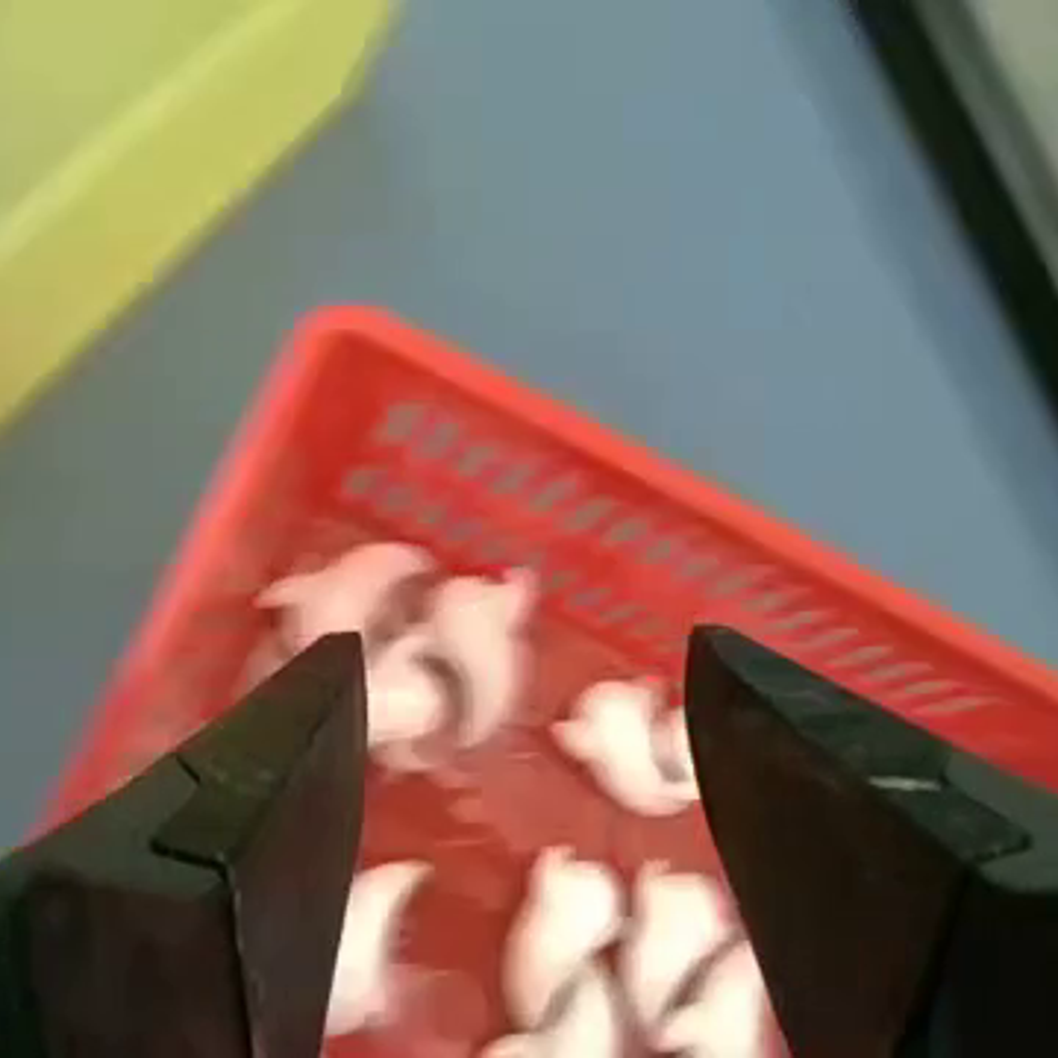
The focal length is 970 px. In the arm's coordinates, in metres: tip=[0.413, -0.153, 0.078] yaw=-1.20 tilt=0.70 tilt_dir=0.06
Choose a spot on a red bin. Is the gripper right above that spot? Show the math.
Red bin: pixel (509, 800)
Where the gripper would land: (394, 744)
Error right in the picture ≈ 0.024 m
Error up in the picture ≈ -0.009 m
Picture right, in the arm's axes = (cos(yaw), sin(yaw)) = (cos(-1.20), sin(-1.20)) = (0.362, -0.932)
Picture up, in the arm's axes = (-sin(yaw), cos(yaw)) = (0.932, 0.362)
Move = error right × picture right + error up × picture up = 0.024 × (0.362, -0.932) + (-0.009) × (0.932, 0.362) = (0.000, -0.026) m
Goal = tip + move = (0.413, -0.153) + (0.000, -0.026) = (0.413, -0.179) m
Length of the move = √(0.000² + (-0.026)²) = 0.026 m
Lined up (within 0.02 m)? 0.026 ≥ 0.02, so no
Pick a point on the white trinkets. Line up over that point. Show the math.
White trinkets: pixel (477, 653)
Where the gripper would land: (394, 744)
Error right in the picture ≈ 0.015 m
Error up in the picture ≈ 0.017 m
Picture right, in the arm's axes = (cos(yaw), sin(yaw)) = (cos(-1.20), sin(-1.20)) = (0.362, -0.932)
Picture up, in the arm's axes = (-sin(yaw), cos(yaw)) = (0.932, 0.362)
Move = error right × picture right + error up × picture up = 0.015 × (0.362, -0.932) + 0.017 × (0.932, 0.362) = (0.021, -0.008) m
Goal = tip + move = (0.413, -0.153) + (0.021, -0.008) = (0.434, -0.161) m
Length of the move = √(0.021² + (-0.008)²) = 0.022 m
Lined up before moving (within 0.02 m)? 0.022 ≥ 0.02, so no
